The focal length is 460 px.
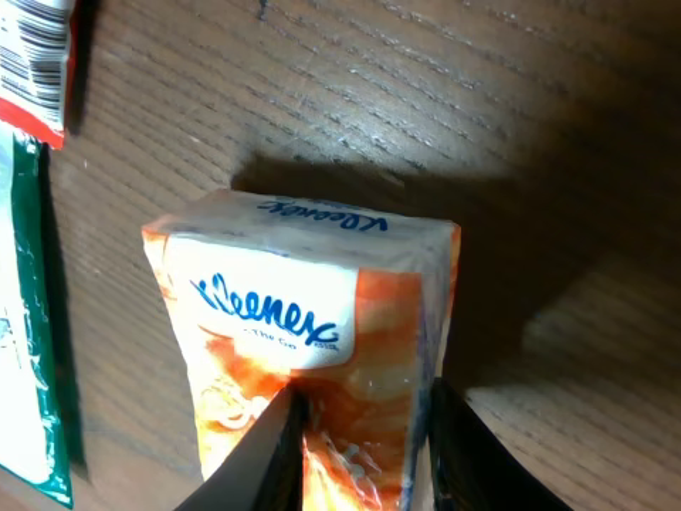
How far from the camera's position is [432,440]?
8.2 centimetres

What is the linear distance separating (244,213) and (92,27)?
0.175ft

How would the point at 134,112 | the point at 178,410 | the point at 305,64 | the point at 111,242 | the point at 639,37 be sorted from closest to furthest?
1. the point at 639,37
2. the point at 305,64
3. the point at 134,112
4. the point at 111,242
5. the point at 178,410

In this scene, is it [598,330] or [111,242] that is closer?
[598,330]

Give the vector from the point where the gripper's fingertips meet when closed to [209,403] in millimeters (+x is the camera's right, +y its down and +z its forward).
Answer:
(-30, -4, 1)

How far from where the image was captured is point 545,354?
3.48 inches

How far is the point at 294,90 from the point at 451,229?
0.127ft

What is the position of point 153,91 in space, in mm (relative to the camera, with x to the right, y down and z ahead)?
(-40, -35, 99)

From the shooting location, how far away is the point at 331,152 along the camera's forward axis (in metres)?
0.088

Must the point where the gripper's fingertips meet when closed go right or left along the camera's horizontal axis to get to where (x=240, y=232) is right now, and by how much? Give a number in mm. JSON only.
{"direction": "left", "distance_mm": 20}

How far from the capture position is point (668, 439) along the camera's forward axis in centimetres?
8.6

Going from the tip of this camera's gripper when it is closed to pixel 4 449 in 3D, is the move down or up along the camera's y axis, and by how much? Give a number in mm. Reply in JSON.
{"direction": "down", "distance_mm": 39}

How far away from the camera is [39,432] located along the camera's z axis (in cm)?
16.7

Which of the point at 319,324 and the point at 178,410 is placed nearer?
the point at 319,324

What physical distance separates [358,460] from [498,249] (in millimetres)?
46

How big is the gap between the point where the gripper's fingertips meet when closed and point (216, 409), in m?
0.028

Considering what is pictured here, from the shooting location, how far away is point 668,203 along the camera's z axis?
0.069 m

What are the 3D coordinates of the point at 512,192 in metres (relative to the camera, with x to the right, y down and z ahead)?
(0.030, -0.011, 0.078)

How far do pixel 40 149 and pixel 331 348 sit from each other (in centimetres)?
9.6

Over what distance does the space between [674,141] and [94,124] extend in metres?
0.116

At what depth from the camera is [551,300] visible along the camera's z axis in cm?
8.3

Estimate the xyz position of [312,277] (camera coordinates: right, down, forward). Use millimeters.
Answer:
(-4, 3, 72)

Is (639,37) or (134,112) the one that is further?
(134,112)

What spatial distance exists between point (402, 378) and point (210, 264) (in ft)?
0.121

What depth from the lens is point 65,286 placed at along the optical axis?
5.55 inches

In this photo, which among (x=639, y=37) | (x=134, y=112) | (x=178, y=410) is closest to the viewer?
(x=639, y=37)

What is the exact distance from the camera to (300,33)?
0.081 m
